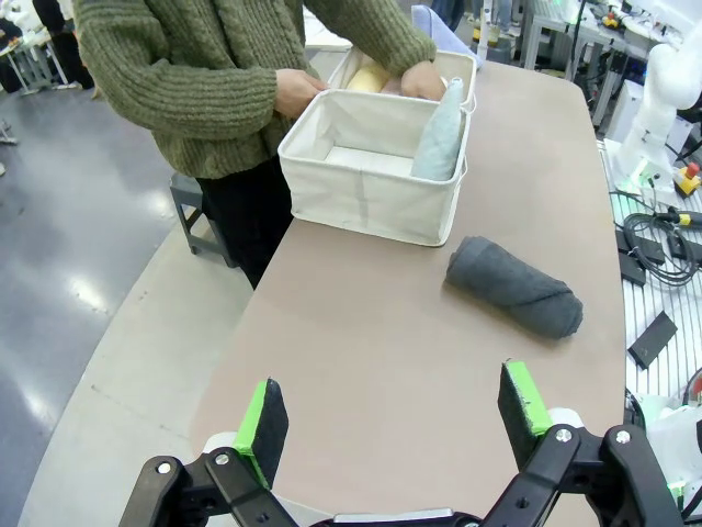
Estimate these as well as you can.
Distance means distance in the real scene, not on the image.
The distance separating the spot at pixel (x=158, y=171) and the spot at pixel (x=467, y=432) is roughly 2.312 meters.
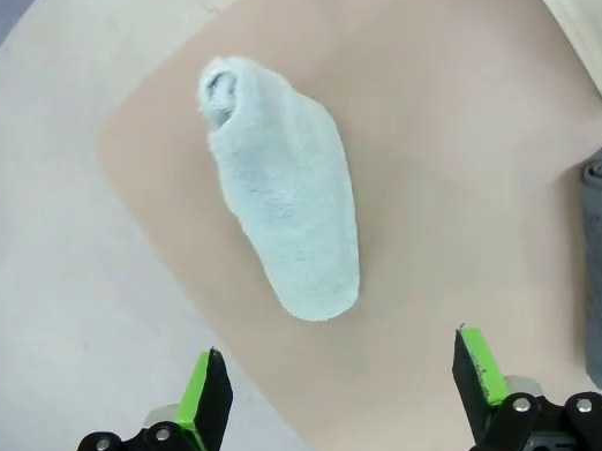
The distance separating the spot at pixel (x=22, y=160) and the spot at pixel (x=449, y=73) is roughly 1.696 meters.
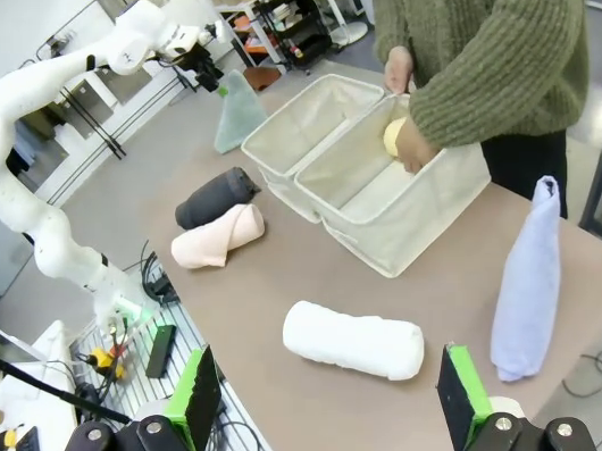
The distance separating the spot at pixel (x=598, y=180) and the spot at pixel (x=78, y=252) is roughly 1.658 meters.
